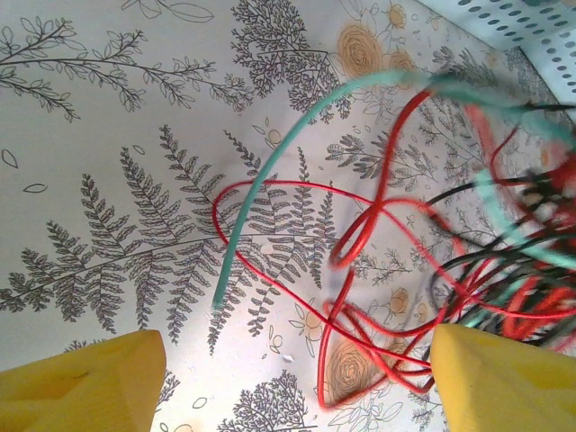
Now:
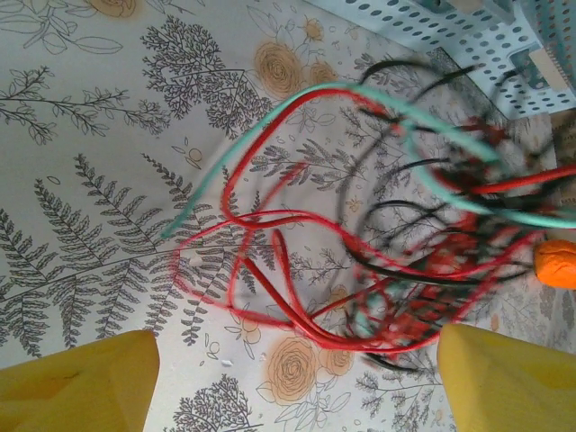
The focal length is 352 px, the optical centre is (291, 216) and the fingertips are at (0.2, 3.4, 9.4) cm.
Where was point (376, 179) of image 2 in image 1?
[445, 180]
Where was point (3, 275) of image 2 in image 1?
[85, 244]
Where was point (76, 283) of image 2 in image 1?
[152, 259]
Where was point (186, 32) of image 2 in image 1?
[275, 7]
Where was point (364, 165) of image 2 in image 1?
[435, 164]
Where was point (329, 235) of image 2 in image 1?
[396, 235]
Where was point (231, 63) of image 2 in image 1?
[315, 44]
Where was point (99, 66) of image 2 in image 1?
[190, 34]
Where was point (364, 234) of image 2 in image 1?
[429, 238]
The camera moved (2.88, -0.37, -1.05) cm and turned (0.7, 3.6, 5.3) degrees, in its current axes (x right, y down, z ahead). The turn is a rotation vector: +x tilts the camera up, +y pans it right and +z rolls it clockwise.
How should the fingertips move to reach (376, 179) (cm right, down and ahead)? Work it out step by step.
Same point in image 1: (445, 180)
Lens distortion: small
Corrected for the turn = (445, 180) rotated by (-0.7, -3.6, -5.3) degrees = (416, 172)
Shift in x = 416 - 376 = 40 px
Pixels from centre = 416 - 291 = 125 px
Depth = (focal length · move right - pixels from centre · move ahead) / shift = (352 · 2.88 - 125 · (-1.05)) / 40 = (1013.76 - (-131.25)) / 40 = 1145.01 / 40 = 28.6 cm
Right of the camera = (x - centre x) · depth / focal length = (376 - 291) · 28.6 / 352 = 6.9 cm
Down from the camera = (y - centre y) · depth / focal length = (179 - 216) · 28.6 / 352 = -3.0 cm
From the fingertips = (right, down, depth) - fingertips = (6.9, -3.0, 28.6) - (0.2, 3.4, 9.4) = (6.7, -6.4, 19.2) cm
Between the fingers? no
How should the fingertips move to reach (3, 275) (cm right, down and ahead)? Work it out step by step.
Same point in image 1: (85, 244)
Lens distortion: small
Corrected for the turn = (85, 244) rotated by (-0.7, -3.6, -5.3) degrees = (58, 270)
Shift in x = 58 - 3 = 55 px
Pixels from centre = 58 - 291 = -233 px
Depth = (focal length · move right - pixels from centre · move ahead) / shift = (352 · 2.88 - (-233) · (-1.05)) / 55 = (1013.76 - 244.65) / 55 = 769.11 / 55 = 14.0 cm
Right of the camera = (x - centre x) · depth / focal length = (3 - 291) · 14.0 / 352 = -11.5 cm
Down from the camera = (y - centre y) · depth / focal length = (275 - 216) · 14.0 / 352 = 2.3 cm
From the fingertips = (right, down, depth) - fingertips = (-11.5, 2.3, 14.0) - (0.2, 3.4, 9.4) = (-11.7, -1.1, 4.6) cm
Between the fingers? no
